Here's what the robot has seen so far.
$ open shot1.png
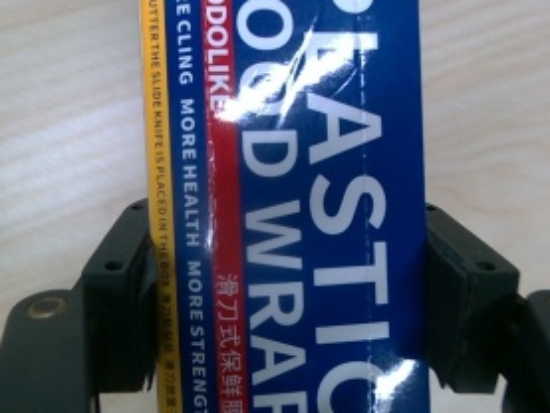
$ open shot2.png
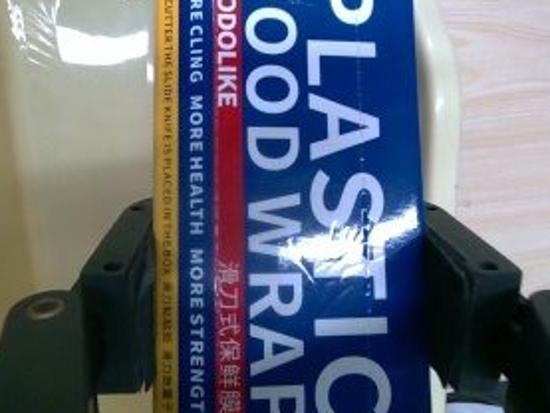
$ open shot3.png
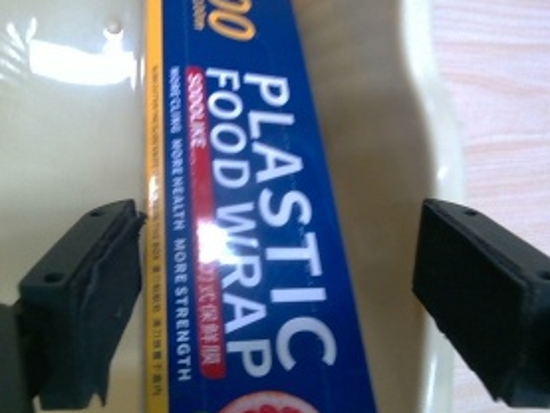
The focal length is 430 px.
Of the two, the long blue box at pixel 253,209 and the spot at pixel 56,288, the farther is the long blue box at pixel 253,209.
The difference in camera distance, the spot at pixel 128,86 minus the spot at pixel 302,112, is 8.0 cm.
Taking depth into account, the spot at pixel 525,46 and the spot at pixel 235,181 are 27.1 cm apart.
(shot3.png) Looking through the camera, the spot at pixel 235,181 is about 11.6 cm away.
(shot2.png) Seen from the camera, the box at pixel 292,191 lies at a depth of 8.3 cm.
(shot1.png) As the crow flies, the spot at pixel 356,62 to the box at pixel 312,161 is 2.1 cm.
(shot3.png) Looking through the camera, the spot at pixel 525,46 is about 29.8 cm away.
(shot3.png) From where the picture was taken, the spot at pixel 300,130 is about 13.0 cm away.
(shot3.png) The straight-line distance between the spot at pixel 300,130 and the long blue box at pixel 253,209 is 3.1 cm.
